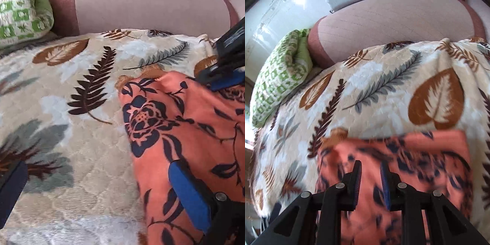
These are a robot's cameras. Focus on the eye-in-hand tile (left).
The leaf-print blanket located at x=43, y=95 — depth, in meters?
It's about 0.254 meters away.
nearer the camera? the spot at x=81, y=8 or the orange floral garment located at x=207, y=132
The orange floral garment located at x=207, y=132 is nearer.
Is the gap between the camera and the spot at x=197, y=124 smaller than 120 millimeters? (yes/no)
no
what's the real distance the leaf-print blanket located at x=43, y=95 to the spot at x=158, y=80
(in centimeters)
Looks like 18.5 centimeters.
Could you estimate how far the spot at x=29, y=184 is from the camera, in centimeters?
15.1 centimeters from the camera.
